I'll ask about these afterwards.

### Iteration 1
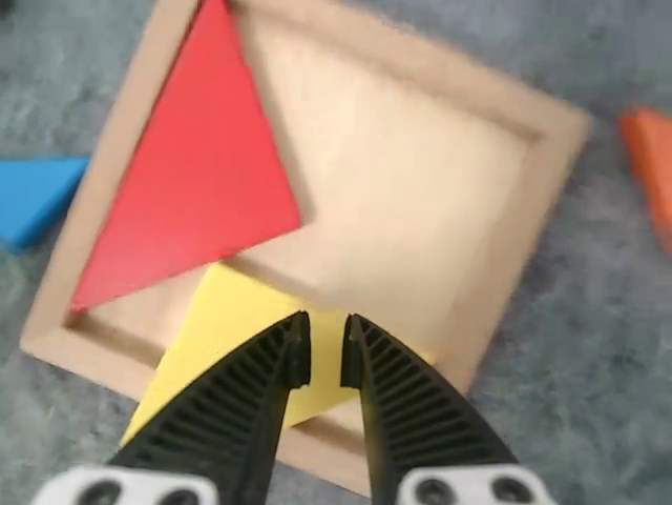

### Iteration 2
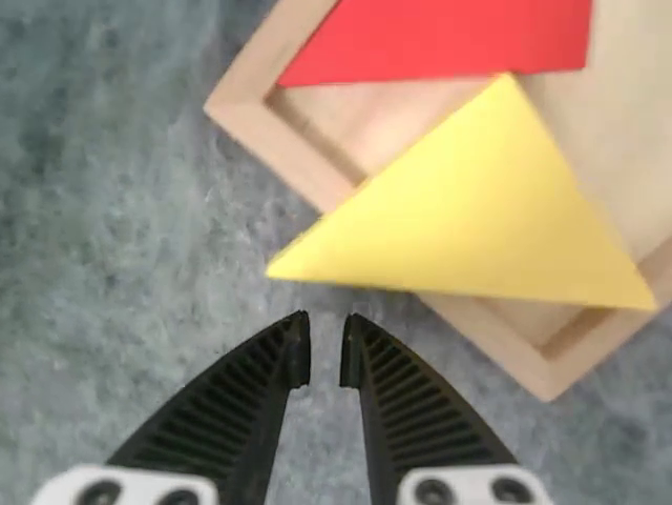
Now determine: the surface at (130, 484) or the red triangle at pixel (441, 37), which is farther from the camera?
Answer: The red triangle at pixel (441, 37)
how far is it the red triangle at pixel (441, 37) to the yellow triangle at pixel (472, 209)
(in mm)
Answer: About 39 mm
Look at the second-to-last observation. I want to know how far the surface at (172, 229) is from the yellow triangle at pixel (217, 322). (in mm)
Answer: About 28 mm
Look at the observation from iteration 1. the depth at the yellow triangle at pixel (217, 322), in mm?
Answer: About 130 mm
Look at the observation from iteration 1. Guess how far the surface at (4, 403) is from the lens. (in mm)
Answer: About 140 mm
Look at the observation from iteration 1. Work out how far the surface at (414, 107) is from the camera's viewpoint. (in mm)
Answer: About 139 mm
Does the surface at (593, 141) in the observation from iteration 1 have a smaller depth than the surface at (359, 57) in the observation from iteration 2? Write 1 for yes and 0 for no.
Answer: 0
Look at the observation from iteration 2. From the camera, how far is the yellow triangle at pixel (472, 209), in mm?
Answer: About 109 mm
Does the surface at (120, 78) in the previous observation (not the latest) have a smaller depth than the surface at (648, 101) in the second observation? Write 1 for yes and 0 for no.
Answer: 0
